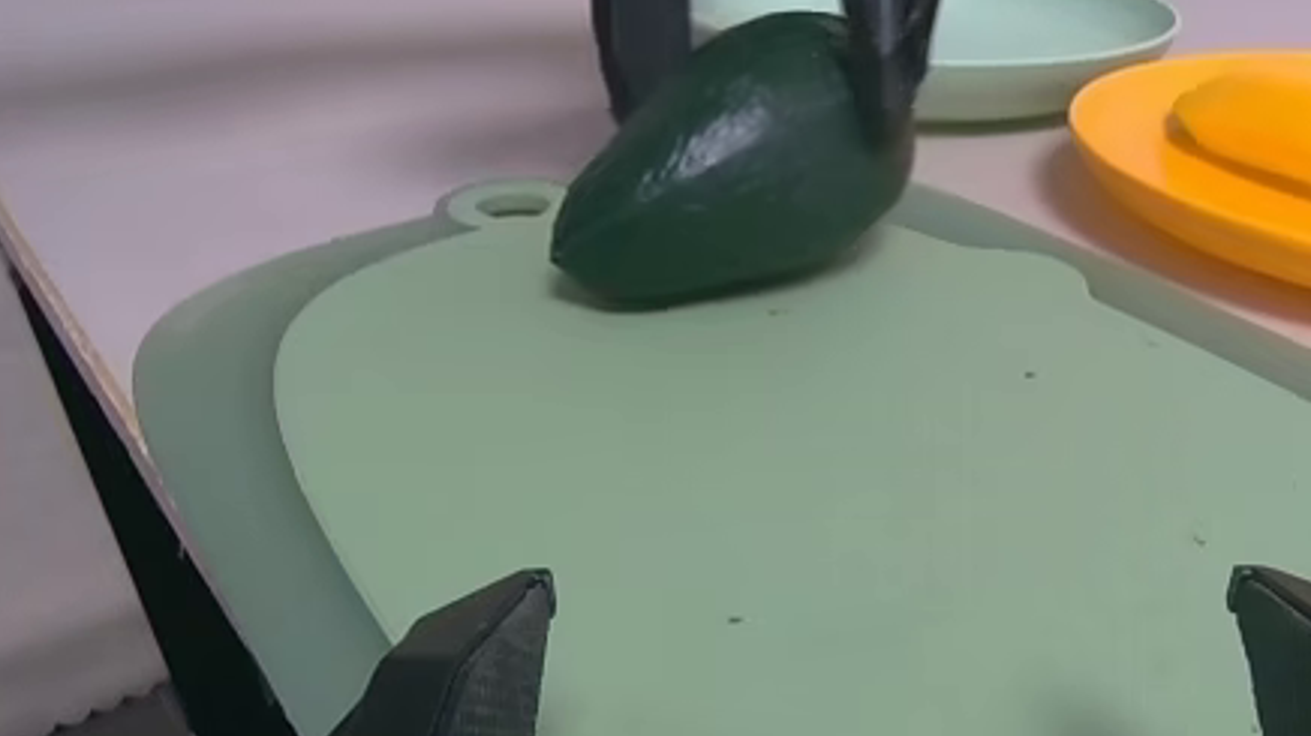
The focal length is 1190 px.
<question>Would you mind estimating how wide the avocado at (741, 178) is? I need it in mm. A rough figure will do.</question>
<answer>75 mm</answer>
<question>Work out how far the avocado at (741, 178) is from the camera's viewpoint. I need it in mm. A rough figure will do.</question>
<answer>264 mm</answer>
